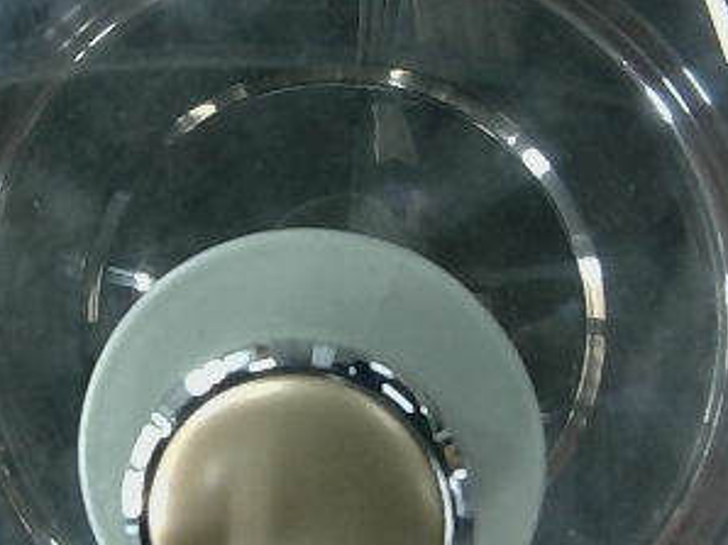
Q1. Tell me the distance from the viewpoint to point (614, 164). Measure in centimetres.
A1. 27.4

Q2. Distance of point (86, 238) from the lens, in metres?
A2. 0.281

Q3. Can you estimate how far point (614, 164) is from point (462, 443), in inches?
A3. 5.2

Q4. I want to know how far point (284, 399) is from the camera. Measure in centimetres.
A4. 14.4

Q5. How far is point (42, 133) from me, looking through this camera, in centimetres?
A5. 26.1

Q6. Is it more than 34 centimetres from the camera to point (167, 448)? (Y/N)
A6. N.

